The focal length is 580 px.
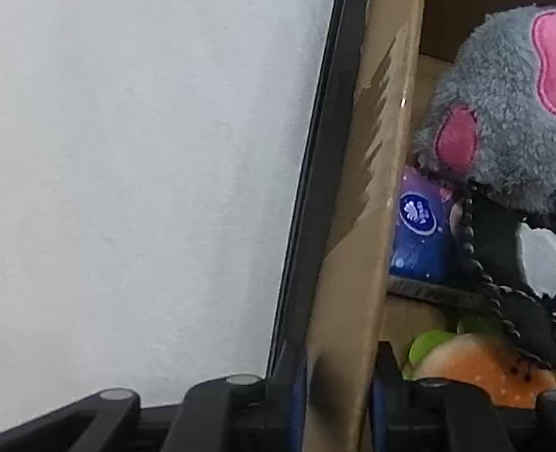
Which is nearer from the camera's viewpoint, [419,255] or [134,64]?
[419,255]

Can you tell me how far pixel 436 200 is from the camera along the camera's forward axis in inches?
7.79

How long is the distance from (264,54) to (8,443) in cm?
21.3

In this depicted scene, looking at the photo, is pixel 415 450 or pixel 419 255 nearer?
pixel 415 450

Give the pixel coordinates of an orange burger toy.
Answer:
(470,368)

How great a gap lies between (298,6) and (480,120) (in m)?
0.132

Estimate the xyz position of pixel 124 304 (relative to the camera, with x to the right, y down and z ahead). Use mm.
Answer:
(-59, 30, 217)

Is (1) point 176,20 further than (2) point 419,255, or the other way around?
(1) point 176,20

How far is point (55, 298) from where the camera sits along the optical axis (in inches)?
8.52

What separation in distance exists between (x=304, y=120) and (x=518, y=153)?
0.335ft

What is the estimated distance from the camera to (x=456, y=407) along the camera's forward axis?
91 mm

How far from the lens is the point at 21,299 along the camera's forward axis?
0.216 metres

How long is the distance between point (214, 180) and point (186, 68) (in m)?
0.058

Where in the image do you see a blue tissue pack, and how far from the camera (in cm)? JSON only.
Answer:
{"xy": [420, 228], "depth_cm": 19.1}

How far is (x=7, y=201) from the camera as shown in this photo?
0.229m

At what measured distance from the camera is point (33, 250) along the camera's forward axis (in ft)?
0.730

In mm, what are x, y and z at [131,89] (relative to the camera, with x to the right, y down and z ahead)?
(-66, -60, 249)

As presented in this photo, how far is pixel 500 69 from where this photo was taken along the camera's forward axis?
17.1 cm

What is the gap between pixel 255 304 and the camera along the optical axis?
0.219 meters
